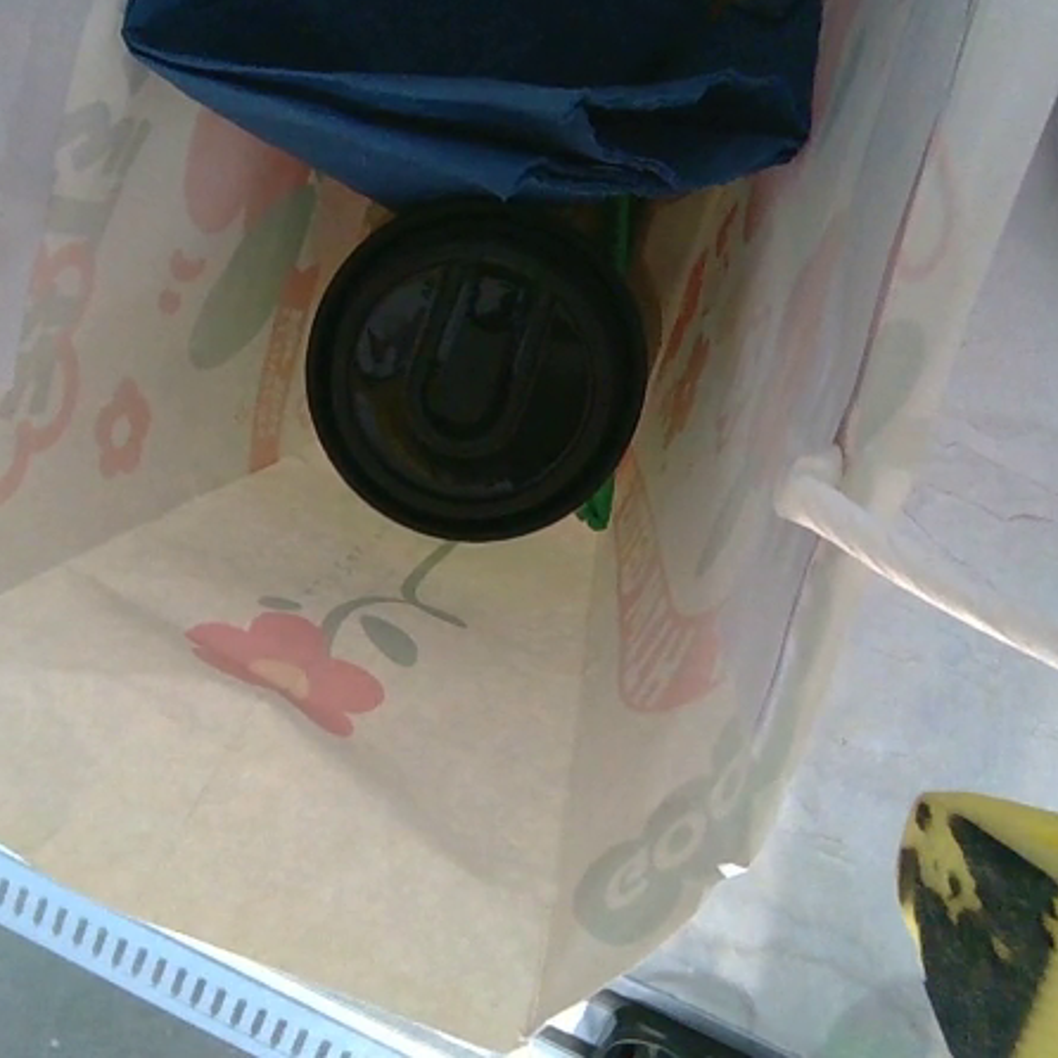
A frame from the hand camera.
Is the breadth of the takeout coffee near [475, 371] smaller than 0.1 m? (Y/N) Y.
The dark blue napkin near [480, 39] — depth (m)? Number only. 0.214
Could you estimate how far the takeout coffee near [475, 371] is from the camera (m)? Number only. 0.234
